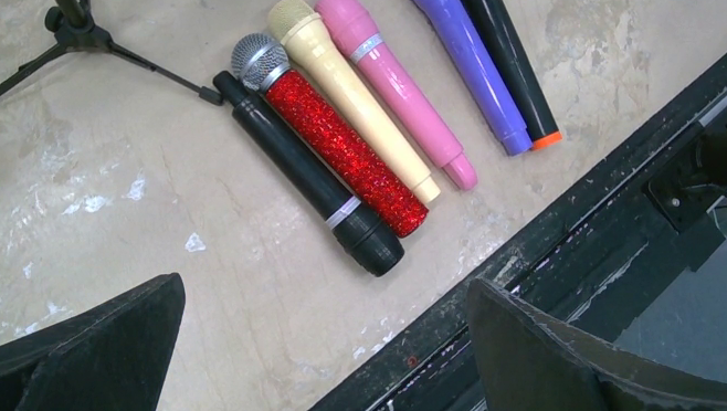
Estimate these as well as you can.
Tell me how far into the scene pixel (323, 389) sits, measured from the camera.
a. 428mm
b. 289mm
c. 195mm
a
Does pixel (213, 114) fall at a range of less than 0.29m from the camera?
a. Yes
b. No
b
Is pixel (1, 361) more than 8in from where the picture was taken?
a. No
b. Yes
a
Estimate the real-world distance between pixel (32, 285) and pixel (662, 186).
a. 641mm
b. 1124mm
a
